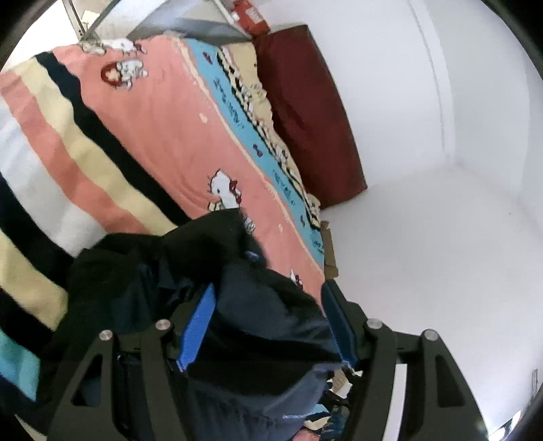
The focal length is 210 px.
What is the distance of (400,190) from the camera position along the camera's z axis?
5.121 feet

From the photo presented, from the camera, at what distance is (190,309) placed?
8.7cm

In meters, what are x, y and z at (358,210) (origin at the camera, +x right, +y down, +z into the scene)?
(0.764, -0.156, 1.668)

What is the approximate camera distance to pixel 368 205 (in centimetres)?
165.1

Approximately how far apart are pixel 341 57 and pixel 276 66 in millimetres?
510

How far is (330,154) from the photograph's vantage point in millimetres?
1463

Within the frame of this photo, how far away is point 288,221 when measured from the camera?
1.041m

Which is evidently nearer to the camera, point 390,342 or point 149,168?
point 390,342

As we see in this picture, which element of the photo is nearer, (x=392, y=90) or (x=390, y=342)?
(x=390, y=342)

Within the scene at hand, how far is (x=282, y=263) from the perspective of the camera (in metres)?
0.805

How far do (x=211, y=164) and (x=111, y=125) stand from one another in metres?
0.301

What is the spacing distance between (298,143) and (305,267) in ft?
2.865

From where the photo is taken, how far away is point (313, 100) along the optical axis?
1188 mm

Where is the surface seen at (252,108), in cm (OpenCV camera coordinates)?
(-9.0, -66.9, 101.2)

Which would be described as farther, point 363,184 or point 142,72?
point 363,184

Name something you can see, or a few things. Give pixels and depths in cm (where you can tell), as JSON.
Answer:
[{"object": "striped blanket", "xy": [41, 163]}, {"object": "pink cartoon-cat bedspread", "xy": [163, 129], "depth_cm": 34.8}, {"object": "dark red pillow", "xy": [305, 112], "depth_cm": 124.3}]

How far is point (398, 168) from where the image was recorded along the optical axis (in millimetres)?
1607

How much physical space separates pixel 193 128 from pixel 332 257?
4.239 ft
